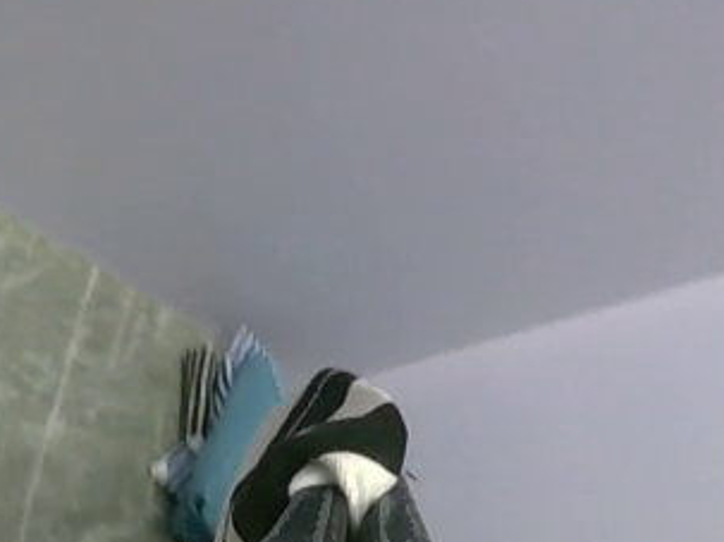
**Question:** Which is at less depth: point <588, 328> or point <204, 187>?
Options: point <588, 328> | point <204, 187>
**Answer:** point <204, 187>

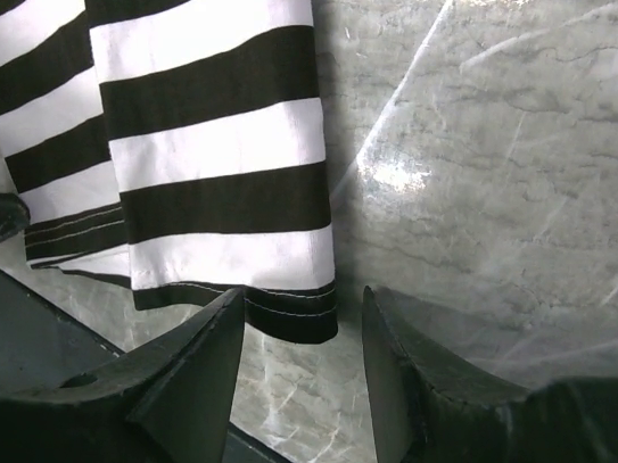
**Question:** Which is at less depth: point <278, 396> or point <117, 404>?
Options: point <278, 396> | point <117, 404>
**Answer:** point <117, 404>

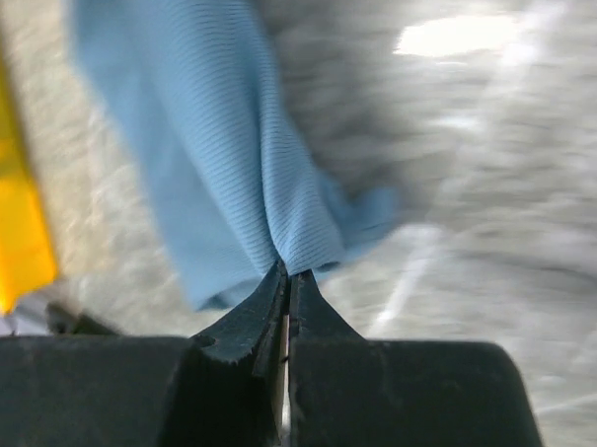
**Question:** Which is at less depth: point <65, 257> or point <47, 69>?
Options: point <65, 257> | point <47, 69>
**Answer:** point <47, 69>

